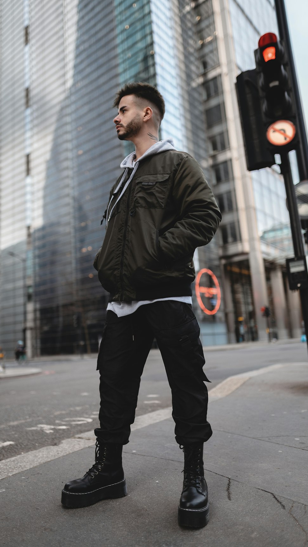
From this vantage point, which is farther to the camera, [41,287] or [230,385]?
[41,287]

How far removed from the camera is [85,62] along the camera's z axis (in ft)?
148

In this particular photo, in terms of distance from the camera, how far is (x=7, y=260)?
52.9 metres

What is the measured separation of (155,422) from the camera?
3376 mm

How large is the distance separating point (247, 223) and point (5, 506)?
3848 cm

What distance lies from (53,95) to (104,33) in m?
10.8

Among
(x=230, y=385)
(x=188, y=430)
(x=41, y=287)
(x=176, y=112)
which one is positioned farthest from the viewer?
(x=41, y=287)

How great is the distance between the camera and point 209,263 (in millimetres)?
37626

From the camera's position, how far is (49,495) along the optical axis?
6.05 ft

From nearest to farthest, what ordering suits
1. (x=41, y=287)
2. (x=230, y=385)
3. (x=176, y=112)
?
(x=230, y=385) → (x=176, y=112) → (x=41, y=287)

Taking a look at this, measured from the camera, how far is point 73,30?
47.7m

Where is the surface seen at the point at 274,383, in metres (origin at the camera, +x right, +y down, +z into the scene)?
(1.53, 1.40, 5.05)

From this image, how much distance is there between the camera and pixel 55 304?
43.4m

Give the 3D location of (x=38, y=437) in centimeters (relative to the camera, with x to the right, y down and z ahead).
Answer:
(-96, 136, 328)

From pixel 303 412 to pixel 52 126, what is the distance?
51.1m

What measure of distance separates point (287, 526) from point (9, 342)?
2063 inches

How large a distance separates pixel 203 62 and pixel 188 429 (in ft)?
158

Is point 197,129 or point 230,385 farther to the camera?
point 197,129

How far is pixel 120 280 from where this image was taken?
1.94m

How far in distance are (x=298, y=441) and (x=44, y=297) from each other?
44809 mm

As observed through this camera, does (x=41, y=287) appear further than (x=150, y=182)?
Yes

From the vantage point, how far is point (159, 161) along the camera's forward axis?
2067mm

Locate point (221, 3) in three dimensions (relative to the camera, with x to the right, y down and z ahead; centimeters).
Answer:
(741, -2948, 4288)
